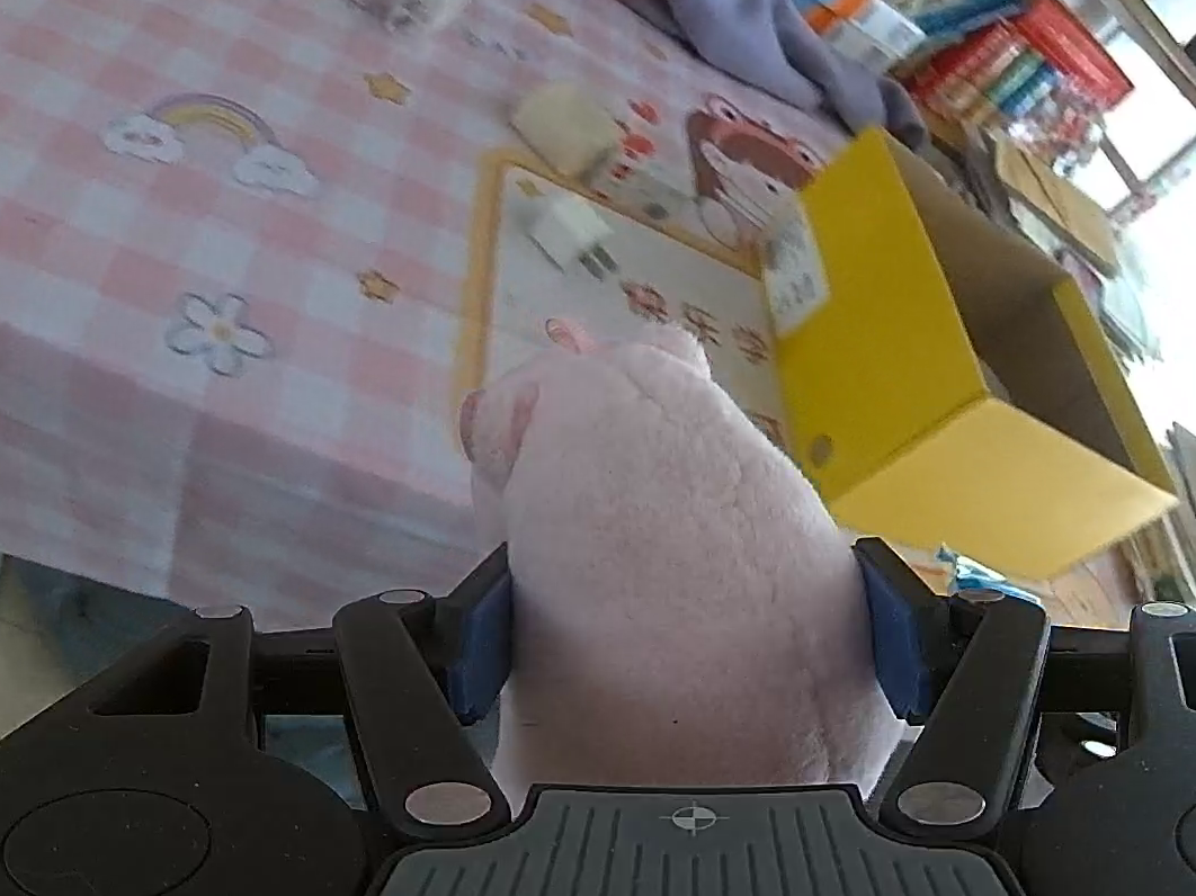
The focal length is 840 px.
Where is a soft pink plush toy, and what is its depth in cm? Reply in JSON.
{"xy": [692, 627], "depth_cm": 11.3}
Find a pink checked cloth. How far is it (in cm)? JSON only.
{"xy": [3, 337], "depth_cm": 21.2}
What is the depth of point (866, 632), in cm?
12.1
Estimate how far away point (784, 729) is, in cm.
11.0
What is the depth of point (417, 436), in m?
0.30
